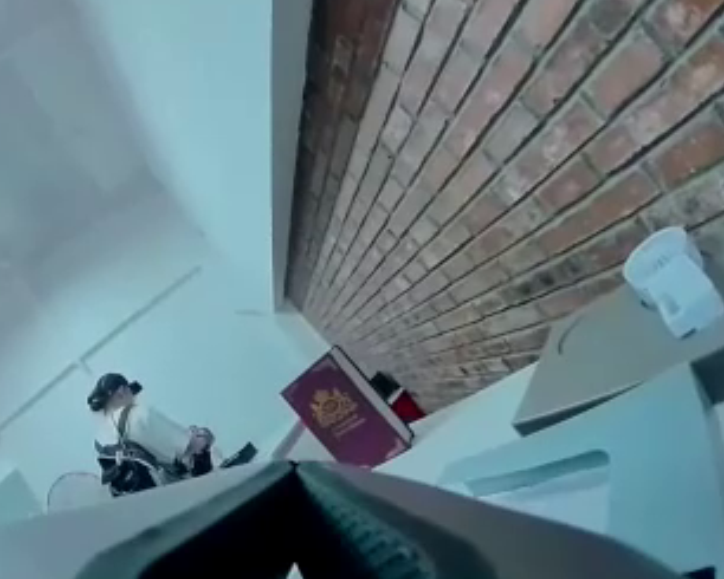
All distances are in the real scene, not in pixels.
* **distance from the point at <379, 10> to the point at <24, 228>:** 111.9 inches
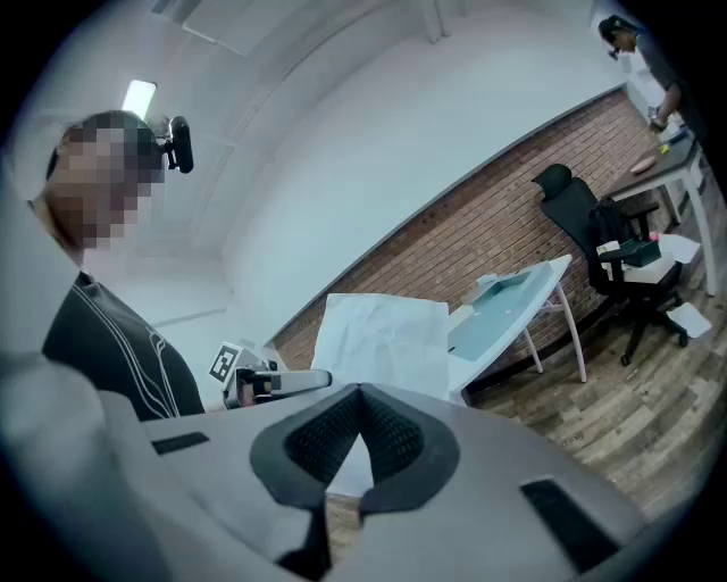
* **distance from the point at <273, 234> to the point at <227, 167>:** 36.3 inches
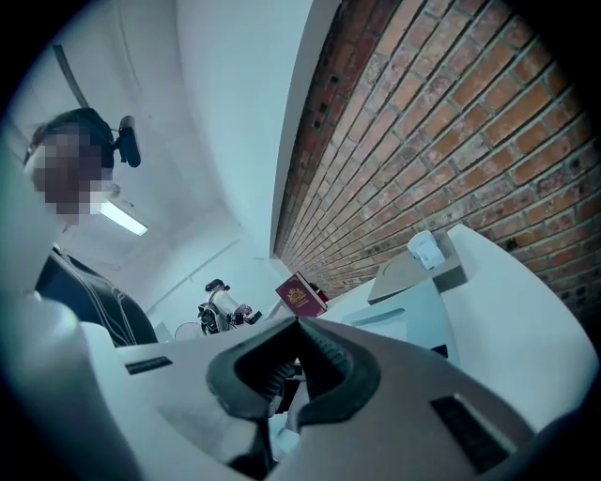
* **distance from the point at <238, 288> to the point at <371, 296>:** 94.6 inches
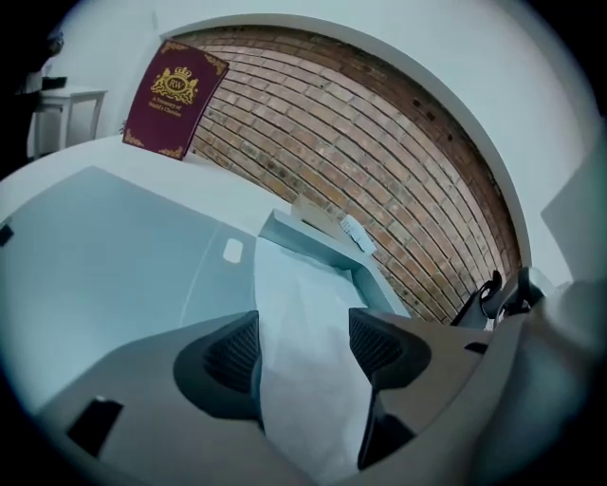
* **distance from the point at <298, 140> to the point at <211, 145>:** 17.6 inches
